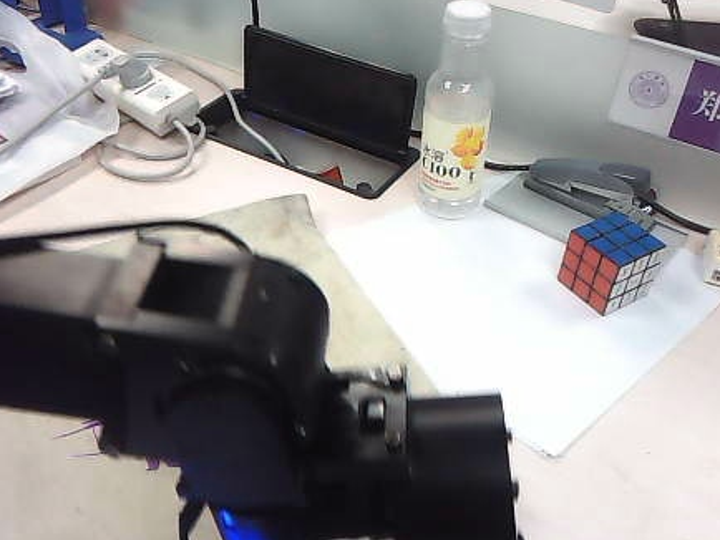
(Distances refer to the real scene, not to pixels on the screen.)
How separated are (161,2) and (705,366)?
79.9cm

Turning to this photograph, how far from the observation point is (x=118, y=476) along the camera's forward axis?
0.519 metres

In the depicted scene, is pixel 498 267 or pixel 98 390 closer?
pixel 98 390

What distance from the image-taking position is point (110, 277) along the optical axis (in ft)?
0.747

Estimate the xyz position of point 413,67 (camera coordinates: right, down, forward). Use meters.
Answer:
(0.060, -0.227, 0.845)

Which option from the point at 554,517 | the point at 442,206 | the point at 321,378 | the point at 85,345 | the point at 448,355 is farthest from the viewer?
the point at 442,206

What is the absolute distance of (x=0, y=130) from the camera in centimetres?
79.8

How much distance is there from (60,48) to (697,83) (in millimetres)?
702

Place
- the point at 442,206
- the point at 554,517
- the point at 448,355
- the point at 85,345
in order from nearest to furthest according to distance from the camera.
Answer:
1. the point at 85,345
2. the point at 554,517
3. the point at 448,355
4. the point at 442,206

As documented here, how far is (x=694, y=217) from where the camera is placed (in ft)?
2.492

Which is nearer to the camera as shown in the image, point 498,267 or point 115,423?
point 115,423

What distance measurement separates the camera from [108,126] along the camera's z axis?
83.5 centimetres

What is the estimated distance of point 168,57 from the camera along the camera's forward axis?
1.015 meters

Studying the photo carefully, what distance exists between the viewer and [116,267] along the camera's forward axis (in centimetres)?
23.2

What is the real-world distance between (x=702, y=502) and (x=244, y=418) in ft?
1.378

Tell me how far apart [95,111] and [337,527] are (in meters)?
0.710

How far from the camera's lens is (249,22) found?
939 millimetres

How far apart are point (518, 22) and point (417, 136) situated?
18.4 cm

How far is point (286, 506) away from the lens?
0.823 feet

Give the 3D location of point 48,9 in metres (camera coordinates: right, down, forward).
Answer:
(-0.421, -0.354, 1.037)

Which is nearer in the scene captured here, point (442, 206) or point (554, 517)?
point (554, 517)

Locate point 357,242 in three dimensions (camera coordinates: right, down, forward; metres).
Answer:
(-0.002, -0.026, 0.729)

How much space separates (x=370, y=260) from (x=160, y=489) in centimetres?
28.9
